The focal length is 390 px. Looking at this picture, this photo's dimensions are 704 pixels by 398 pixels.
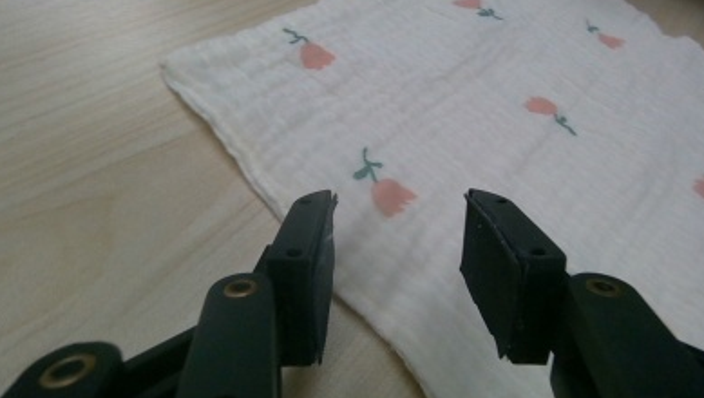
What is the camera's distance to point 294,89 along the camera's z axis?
168 mm

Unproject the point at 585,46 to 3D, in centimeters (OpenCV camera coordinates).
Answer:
(14.0, -9.2, 23.0)

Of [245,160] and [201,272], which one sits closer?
[201,272]

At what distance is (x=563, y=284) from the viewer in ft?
0.23

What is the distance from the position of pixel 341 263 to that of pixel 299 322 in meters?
0.06

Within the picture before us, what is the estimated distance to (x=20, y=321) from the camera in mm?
108

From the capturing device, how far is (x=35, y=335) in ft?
0.35

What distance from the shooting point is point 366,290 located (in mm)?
129

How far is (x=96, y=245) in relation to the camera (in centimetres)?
12.1

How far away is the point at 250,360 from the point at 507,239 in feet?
0.17

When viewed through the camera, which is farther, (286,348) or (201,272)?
(201,272)

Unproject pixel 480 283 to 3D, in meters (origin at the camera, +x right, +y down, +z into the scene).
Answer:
(0.029, 0.019, 0.088)

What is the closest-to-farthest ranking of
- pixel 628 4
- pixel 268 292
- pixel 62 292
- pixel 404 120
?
pixel 268 292 → pixel 62 292 → pixel 404 120 → pixel 628 4

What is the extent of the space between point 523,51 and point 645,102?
0.07 metres

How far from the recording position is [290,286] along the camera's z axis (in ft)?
0.24

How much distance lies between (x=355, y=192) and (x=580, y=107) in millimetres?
135

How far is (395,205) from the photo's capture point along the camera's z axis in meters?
0.15

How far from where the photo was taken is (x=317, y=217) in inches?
3.41

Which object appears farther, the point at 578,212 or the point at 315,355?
the point at 578,212

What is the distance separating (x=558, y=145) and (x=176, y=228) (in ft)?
0.54

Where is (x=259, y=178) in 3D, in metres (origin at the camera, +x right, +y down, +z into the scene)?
(-0.033, -0.008, 0.143)

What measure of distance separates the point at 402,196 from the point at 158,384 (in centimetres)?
10.6

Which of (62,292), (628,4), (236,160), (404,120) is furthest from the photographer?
(628,4)
